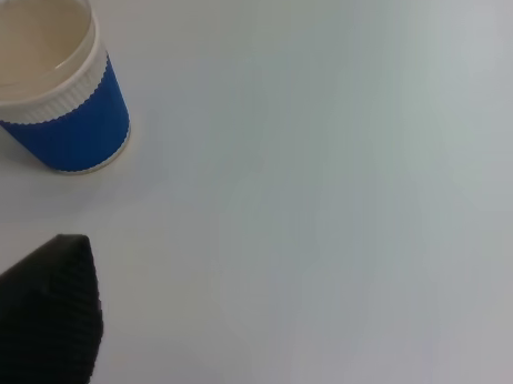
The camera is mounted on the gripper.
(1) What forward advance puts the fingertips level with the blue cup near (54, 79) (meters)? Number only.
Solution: 0.219
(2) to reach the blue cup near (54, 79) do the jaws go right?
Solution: No
